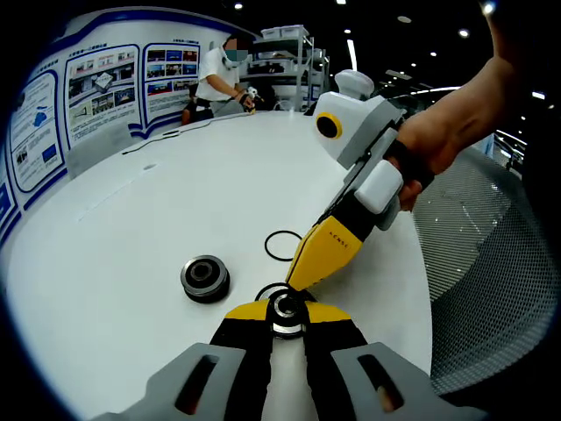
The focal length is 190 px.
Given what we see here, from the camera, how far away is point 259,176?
1.085 ft

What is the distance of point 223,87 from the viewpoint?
1087mm

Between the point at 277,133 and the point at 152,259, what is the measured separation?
2.014ft

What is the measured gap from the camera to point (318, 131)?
0.525 feet

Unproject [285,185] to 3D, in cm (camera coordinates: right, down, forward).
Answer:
(0.2, -4.9, 30.5)

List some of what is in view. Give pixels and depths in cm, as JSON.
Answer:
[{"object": "long white table", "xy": [124, 211], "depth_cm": 23.2}, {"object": "metal wheel", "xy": [287, 309], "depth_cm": 12.5}]

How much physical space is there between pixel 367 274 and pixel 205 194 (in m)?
0.26

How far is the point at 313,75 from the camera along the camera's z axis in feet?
8.64

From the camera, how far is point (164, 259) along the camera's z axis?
0.551 feet

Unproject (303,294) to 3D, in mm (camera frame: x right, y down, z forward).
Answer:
(15, 60, 132)

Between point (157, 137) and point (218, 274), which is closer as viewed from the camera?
point (218, 274)

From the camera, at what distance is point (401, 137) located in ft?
0.39

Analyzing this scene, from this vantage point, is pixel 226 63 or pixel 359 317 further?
pixel 226 63

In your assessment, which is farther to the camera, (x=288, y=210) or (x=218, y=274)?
(x=288, y=210)

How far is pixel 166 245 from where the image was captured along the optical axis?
18.5 centimetres

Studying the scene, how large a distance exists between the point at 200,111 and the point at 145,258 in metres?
1.62

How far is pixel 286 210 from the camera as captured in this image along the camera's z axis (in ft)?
0.81

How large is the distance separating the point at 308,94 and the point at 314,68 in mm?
609
